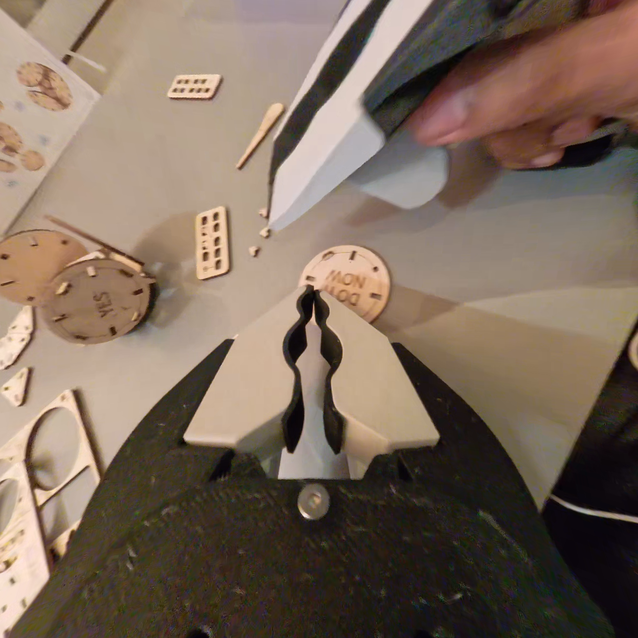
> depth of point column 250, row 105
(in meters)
0.218 m.
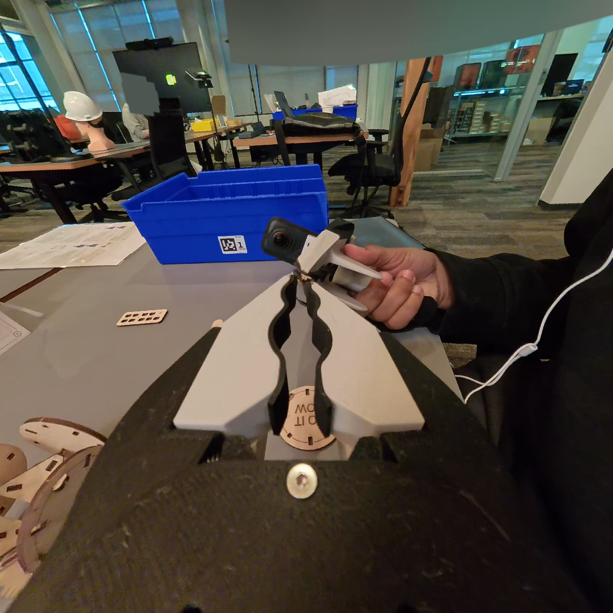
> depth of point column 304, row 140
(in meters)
1.365 m.
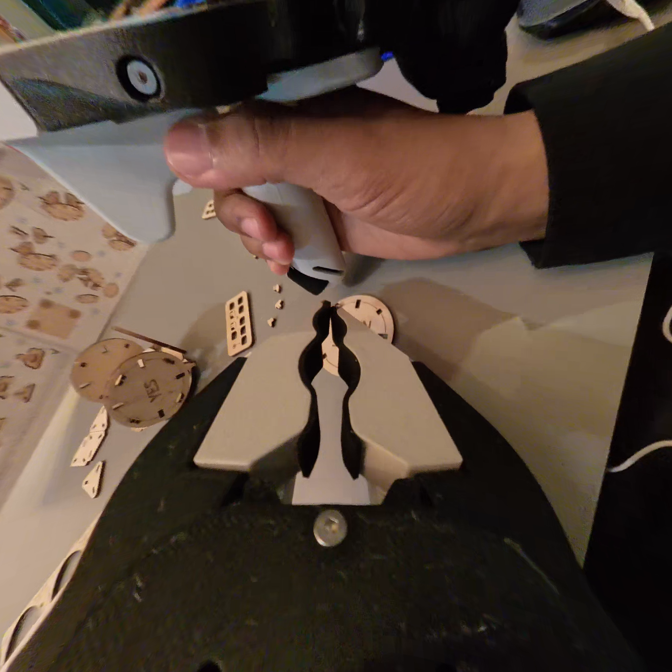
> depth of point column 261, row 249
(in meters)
0.131 m.
